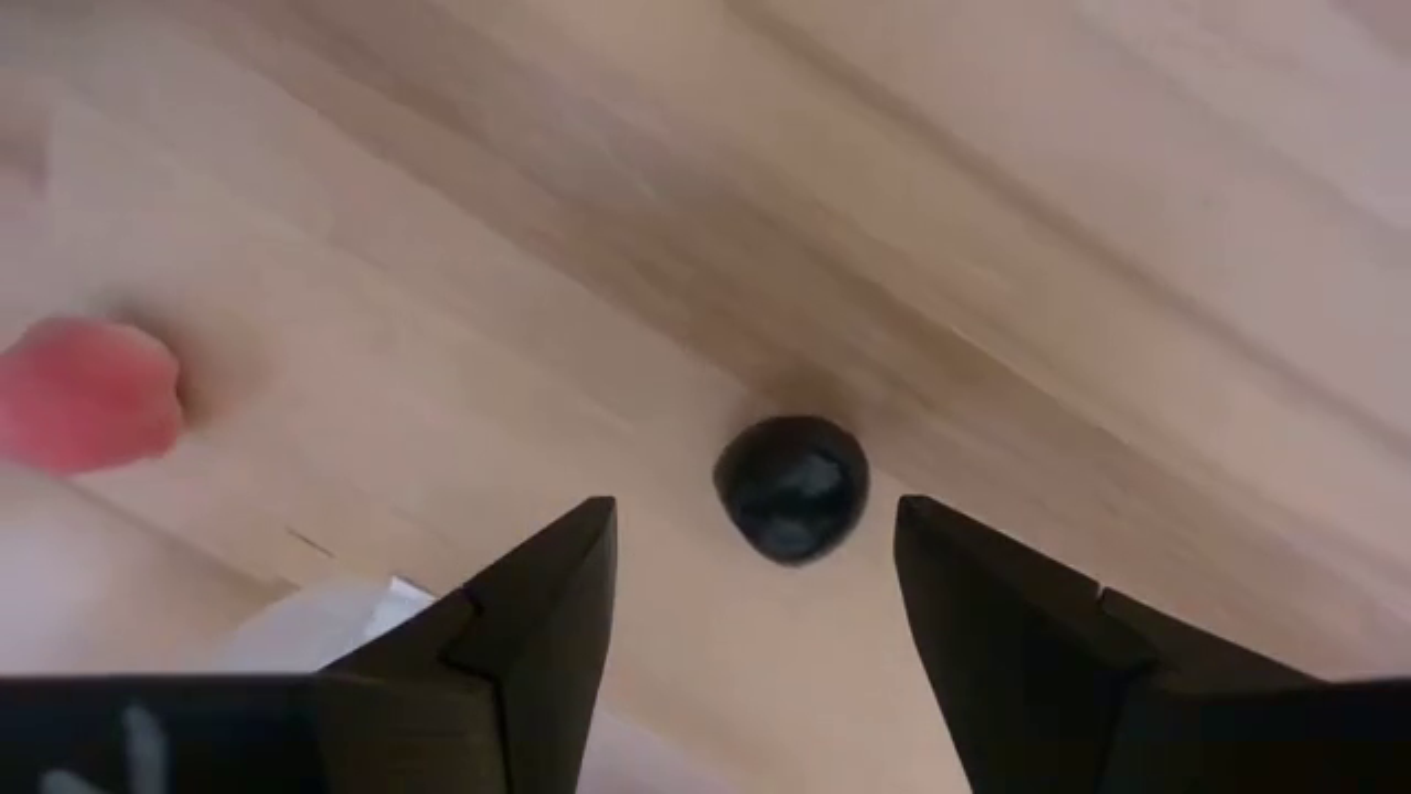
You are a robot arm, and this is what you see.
If the camera were centred on the red fruit near (91, 409) and should pan to centre the small dark ball near (790, 470), which pan direction would be an error, right or left?
=> Left.
Suppose the small dark ball near (790, 470) and the red fruit near (91, 409) swapped positions. From the camera's view, which side of the red fruit near (91, 409) would the small dark ball near (790, 470) sit on, left or right?
=> Left.
